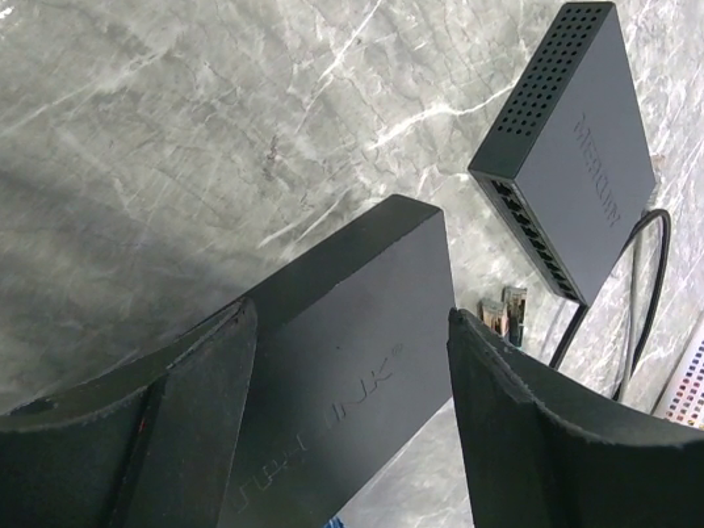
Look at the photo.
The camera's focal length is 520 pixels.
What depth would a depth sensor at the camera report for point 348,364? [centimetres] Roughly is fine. 18 cm
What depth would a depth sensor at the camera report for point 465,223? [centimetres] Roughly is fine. 25 cm
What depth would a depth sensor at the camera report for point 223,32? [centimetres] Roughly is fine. 14 cm
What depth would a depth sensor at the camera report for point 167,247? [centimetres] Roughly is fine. 15 cm
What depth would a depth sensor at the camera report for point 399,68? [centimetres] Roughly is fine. 19 cm
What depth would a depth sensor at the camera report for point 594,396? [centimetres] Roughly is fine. 8 cm
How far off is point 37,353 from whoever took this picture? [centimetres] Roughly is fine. 14 cm
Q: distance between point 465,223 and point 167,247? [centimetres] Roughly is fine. 15 cm
